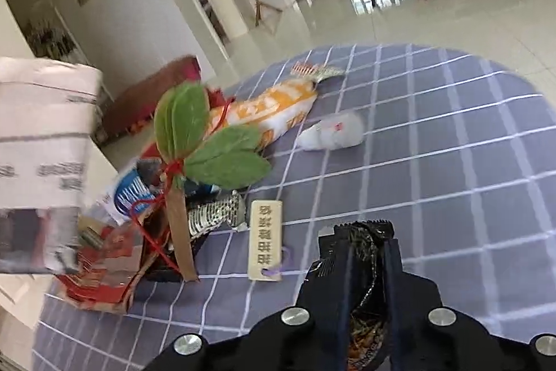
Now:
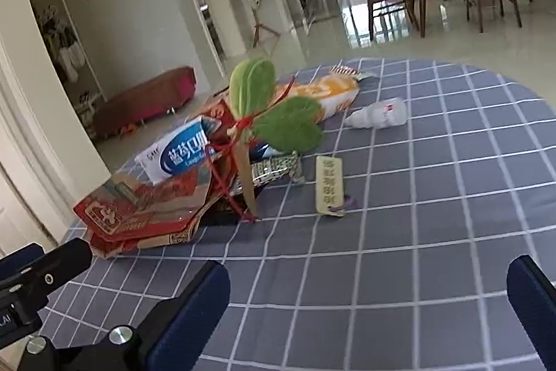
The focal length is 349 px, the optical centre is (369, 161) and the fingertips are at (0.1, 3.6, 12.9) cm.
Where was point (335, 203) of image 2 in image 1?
[271, 263]
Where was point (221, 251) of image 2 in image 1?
[167, 314]
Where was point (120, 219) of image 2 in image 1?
[87, 268]
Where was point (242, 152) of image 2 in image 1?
[177, 201]
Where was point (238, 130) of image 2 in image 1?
[169, 176]
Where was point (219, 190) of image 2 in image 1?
[153, 251]
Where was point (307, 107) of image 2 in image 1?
[243, 137]
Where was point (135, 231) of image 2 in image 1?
[93, 290]
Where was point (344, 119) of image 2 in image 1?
[298, 137]
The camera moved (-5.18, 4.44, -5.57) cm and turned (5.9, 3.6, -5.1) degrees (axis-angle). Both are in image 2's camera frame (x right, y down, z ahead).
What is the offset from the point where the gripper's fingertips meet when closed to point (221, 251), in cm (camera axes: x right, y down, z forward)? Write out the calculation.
In image 1: (167, 314)
Lens distortion: too large to triangulate
Depth by eye ≈ 22.4 cm
Right of the camera ≈ -10.5 cm
Down from the camera ≈ 6.4 cm
From the fingertips = (right, down, depth) - fingertips = (-10.5, 6.4, 22.4) - (0.1, 3.6, 12.9) = (-10.6, 2.8, 9.5) cm
Would the fingertips close on that exact spot? no
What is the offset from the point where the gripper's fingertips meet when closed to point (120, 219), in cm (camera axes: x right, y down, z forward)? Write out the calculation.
In image 1: (87, 268)
Lens distortion: too large to triangulate
Depth by eye ≈ 25.0 cm
Right of the camera ≈ -22.4 cm
Down from the camera ≈ 5.2 cm
From the fingertips = (right, down, depth) - fingertips = (-22.4, 5.2, 25.0) - (0.1, 3.6, 12.9) = (-22.5, 1.6, 12.1) cm
Would the fingertips close on that exact spot? no
